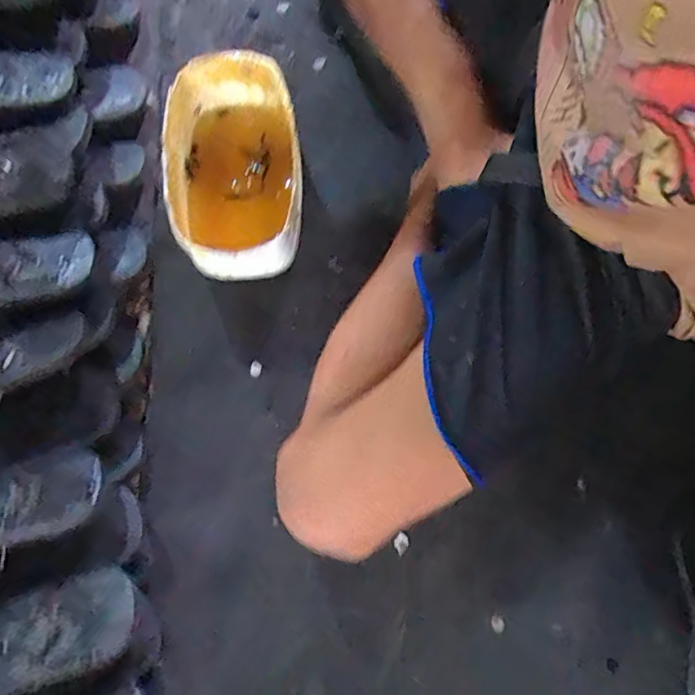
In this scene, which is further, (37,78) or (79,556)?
(37,78)

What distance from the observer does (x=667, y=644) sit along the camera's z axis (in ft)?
1.574

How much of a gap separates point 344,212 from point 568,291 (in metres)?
0.294

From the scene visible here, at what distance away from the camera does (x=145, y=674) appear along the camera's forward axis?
0.466m

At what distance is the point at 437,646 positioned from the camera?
50.3 centimetres

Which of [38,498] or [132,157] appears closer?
[38,498]

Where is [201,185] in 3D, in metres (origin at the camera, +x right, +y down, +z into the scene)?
(-0.157, -0.174, 0.562)

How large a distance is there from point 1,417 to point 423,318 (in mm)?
392

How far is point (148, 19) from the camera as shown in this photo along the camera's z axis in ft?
2.022

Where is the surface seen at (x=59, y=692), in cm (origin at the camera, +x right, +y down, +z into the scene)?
(-23.7, 28.3, 42.9)

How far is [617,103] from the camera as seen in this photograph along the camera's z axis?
0.892 ft

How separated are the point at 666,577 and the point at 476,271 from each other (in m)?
0.341

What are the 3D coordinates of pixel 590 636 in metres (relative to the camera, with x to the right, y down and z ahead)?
(0.229, 0.272, 0.491)

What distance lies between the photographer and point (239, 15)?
0.622 metres

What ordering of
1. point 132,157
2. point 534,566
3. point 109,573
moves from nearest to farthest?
1. point 109,573
2. point 534,566
3. point 132,157

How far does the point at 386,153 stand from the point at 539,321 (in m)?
0.314

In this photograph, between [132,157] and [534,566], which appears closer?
[534,566]

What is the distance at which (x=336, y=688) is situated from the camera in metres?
0.502

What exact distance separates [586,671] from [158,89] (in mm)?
760

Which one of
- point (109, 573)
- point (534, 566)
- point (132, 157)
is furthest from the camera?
point (132, 157)

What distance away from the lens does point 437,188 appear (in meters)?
0.495

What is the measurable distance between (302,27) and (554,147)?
403 mm

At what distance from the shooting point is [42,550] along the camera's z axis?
0.456 m
